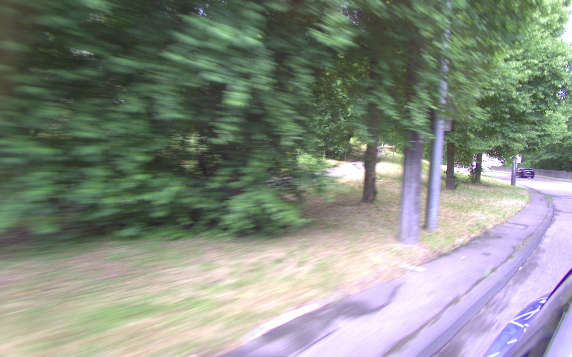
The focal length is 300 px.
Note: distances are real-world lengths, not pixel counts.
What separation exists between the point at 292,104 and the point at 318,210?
15.4 feet

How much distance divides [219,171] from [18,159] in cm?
237

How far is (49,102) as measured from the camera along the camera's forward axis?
391cm

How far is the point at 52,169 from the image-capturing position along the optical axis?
12.5 ft

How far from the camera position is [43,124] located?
11.5 feet

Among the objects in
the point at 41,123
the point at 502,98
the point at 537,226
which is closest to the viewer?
the point at 41,123

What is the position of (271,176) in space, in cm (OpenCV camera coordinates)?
(-21, 3, 554)

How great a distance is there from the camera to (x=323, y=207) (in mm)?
8811

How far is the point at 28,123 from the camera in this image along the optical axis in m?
3.85

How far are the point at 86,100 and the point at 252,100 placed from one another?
2251 millimetres

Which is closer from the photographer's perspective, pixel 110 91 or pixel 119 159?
pixel 119 159

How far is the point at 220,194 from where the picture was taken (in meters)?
5.39

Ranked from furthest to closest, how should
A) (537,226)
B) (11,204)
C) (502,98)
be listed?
1. (502,98)
2. (537,226)
3. (11,204)

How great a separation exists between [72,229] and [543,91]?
1752 cm

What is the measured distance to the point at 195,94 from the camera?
12.8 ft

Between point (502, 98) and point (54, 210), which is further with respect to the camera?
point (502, 98)

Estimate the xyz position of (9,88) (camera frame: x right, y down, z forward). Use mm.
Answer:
(-3952, -1208, 4287)

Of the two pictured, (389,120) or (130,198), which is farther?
(389,120)

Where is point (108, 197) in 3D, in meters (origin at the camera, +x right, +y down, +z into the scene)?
(-2.30, 0.28, 3.93)

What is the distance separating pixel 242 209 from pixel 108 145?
1979 mm

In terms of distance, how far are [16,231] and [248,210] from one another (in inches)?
156

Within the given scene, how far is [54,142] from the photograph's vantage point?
3988mm

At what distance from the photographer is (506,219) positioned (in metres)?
9.10
